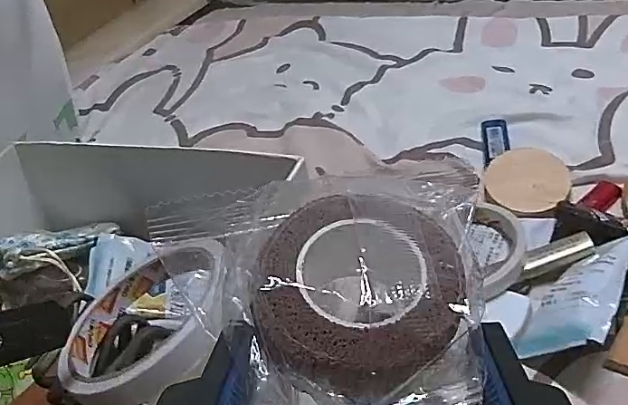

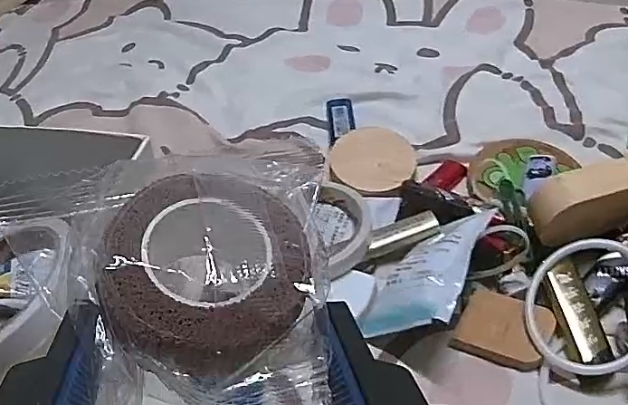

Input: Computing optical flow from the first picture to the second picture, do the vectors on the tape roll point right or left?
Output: Left.
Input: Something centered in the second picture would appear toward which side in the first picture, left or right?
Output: Right.
